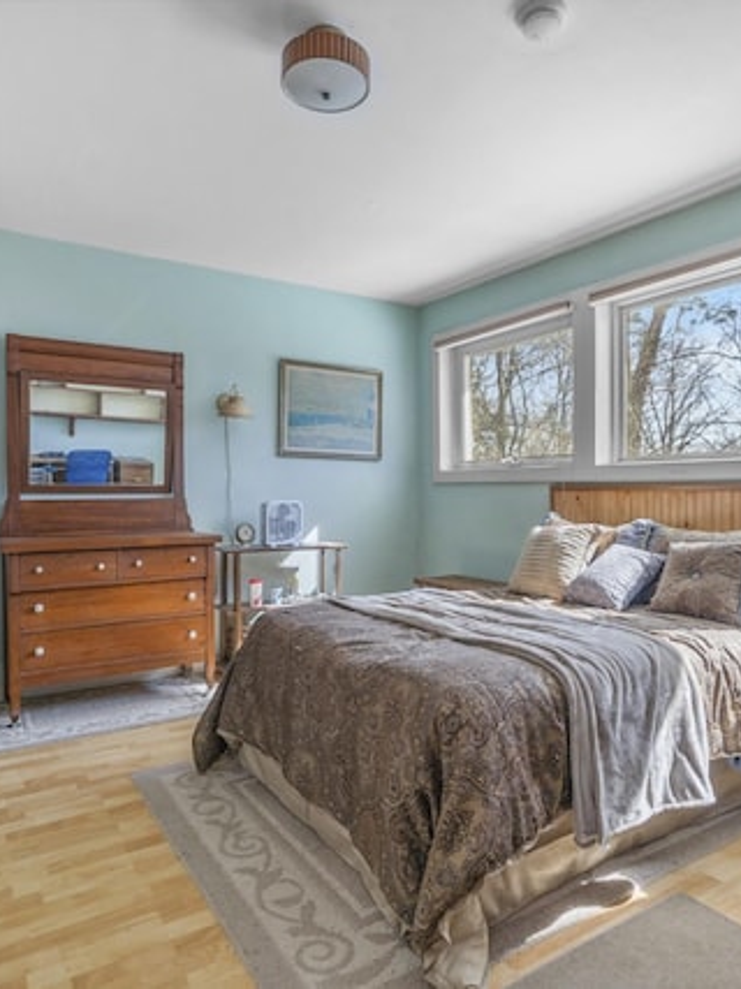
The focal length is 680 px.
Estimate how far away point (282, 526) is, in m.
4.336
